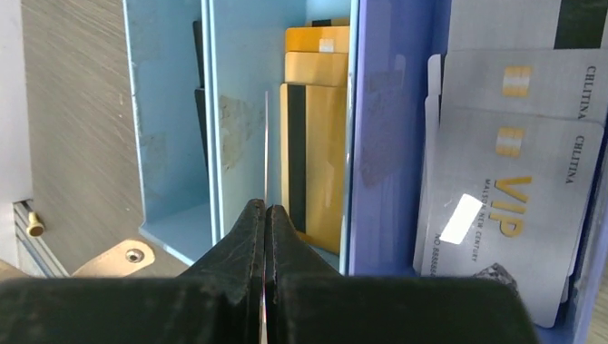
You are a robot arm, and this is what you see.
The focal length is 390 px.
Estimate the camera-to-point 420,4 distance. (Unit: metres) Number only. 0.159
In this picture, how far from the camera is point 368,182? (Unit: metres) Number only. 0.153
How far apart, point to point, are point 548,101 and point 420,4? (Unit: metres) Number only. 0.060
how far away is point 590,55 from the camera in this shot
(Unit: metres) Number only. 0.137
